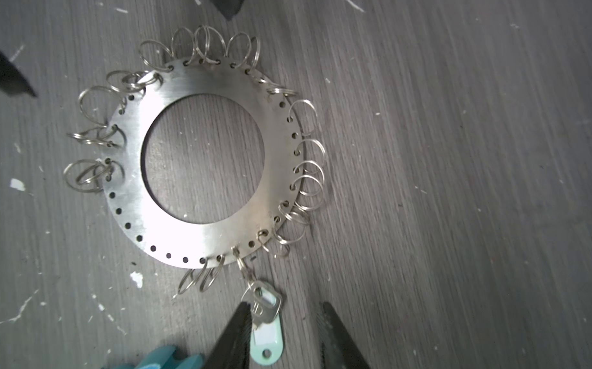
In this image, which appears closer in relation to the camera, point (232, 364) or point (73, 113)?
point (232, 364)

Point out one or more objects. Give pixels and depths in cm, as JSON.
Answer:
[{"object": "pale green tag", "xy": [268, 341], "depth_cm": 13.7}, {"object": "keys", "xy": [262, 307], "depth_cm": 13.7}]

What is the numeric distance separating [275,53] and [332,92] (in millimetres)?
50

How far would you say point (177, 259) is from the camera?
0.456ft

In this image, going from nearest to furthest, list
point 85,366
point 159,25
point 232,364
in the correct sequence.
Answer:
point 232,364, point 85,366, point 159,25

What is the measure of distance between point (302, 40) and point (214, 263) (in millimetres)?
162

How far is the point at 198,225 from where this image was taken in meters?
0.143

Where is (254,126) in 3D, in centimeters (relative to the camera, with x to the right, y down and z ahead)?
(-3.0, -3.9, 15.4)

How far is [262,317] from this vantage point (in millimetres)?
137

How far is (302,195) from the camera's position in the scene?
0.151 metres

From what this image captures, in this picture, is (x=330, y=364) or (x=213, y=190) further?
(x=213, y=190)

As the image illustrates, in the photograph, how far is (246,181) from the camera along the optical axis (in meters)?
0.150

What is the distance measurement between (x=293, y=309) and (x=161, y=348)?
0.088 meters

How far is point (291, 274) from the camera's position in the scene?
0.144 m

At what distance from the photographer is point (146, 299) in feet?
0.449

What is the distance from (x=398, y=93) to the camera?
0.533ft

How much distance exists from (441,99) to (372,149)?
2.48 inches

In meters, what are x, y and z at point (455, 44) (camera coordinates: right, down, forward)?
(0.119, -0.098, 0.169)
